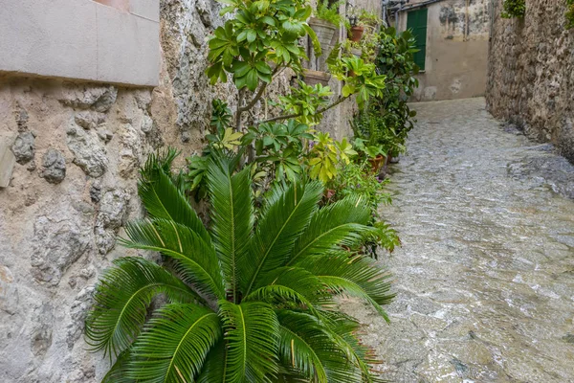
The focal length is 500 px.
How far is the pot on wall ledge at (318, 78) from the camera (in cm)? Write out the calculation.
Edge pixels: (302, 75), (329, 79)
True size ≈ 25.0 cm
Size in pixels = √((329 - 302)² + (79 - 75)²) = 27 px
Depth = focal length × true size / size in pixels = 500 × 25.0 / 27 = 463.0 cm
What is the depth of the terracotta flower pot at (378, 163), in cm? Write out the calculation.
Edge pixels: (377, 154), (377, 173)
True size ≈ 24.2 cm
Size in pixels = 173 - 154 = 19 px
Depth = focal length × true size / size in pixels = 500 × 24.2 / 19 = 636.8 cm
